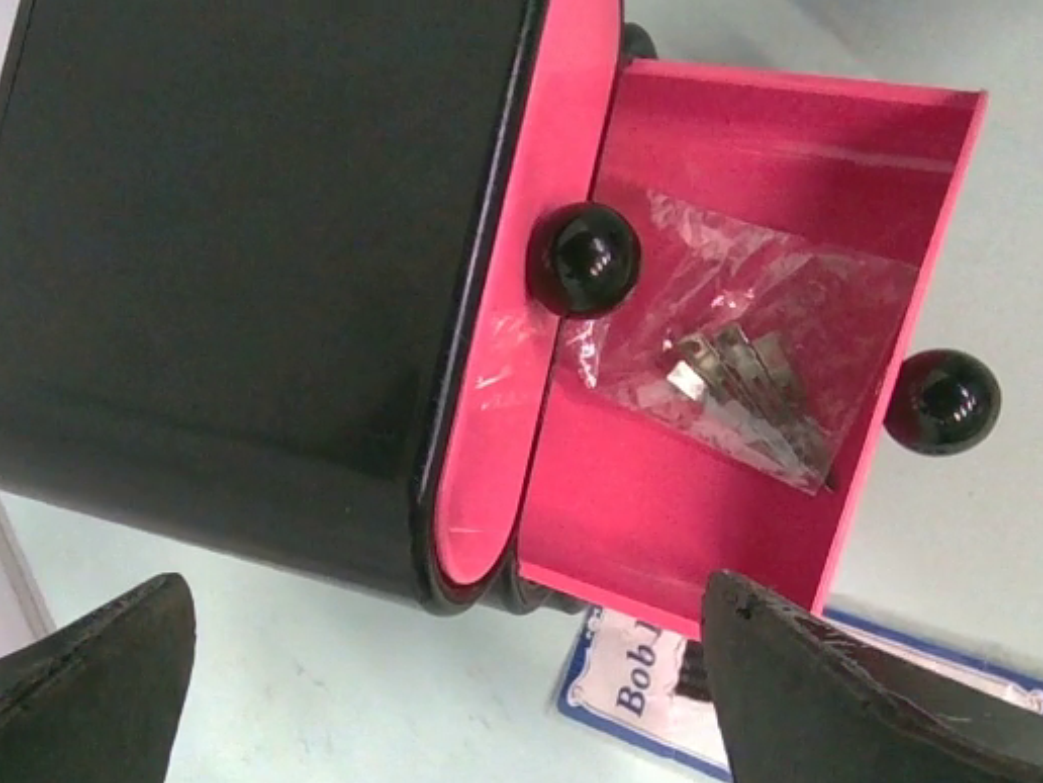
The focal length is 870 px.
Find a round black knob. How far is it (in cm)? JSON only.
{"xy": [946, 397], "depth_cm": 23.8}
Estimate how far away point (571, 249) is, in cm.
22.4
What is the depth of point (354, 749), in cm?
40.9
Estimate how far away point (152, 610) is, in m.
0.13
